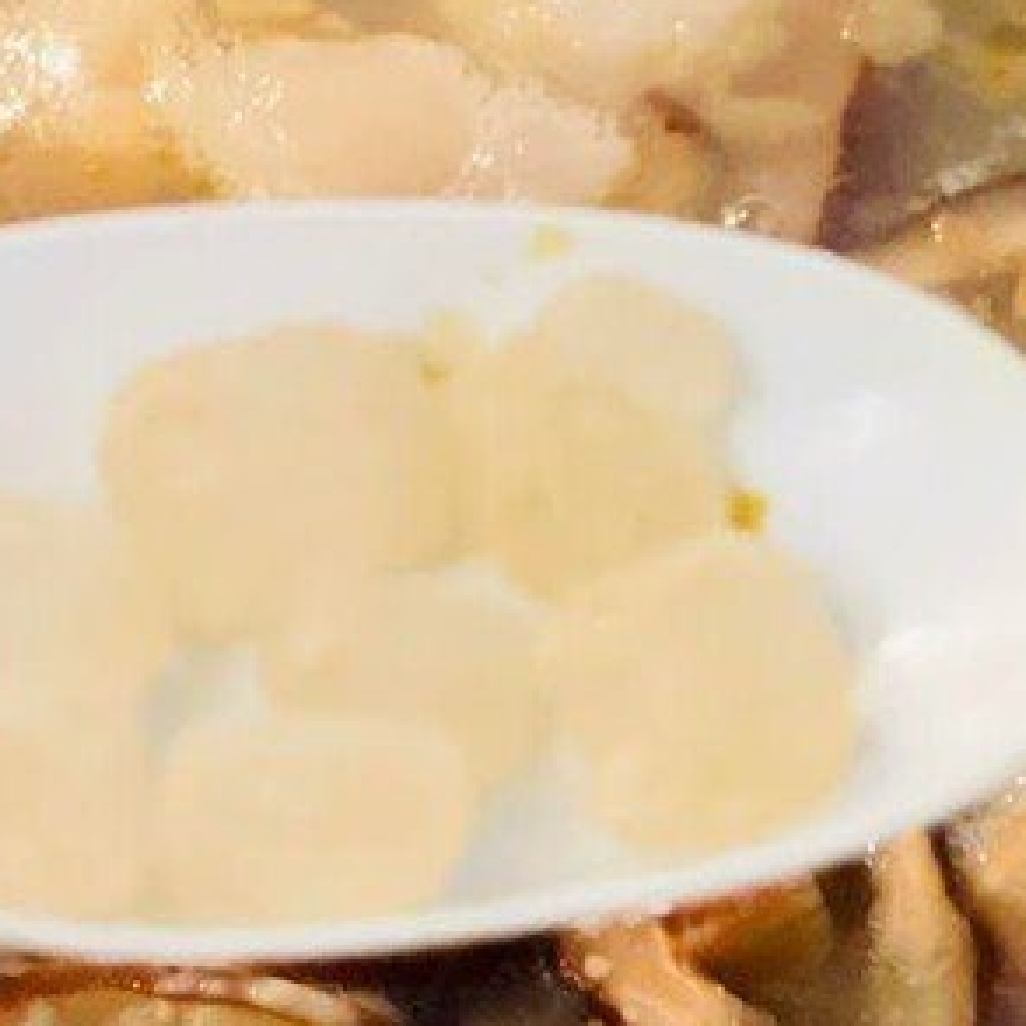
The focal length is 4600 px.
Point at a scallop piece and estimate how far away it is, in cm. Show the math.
Pixel: (386, 124)
Opposite edges: (166, 99), (635, 152)
Apparent size = sqrt((635 - 166)^2 + (152 - 99)^2) = 472 px
Actual size: about 3.3 cm
Depth = focal length * actual size / apparent size = 4600 * 3.3 / 472 = 32.2 cm
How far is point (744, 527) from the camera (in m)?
0.284
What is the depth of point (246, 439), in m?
0.280
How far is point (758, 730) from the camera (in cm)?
27.3
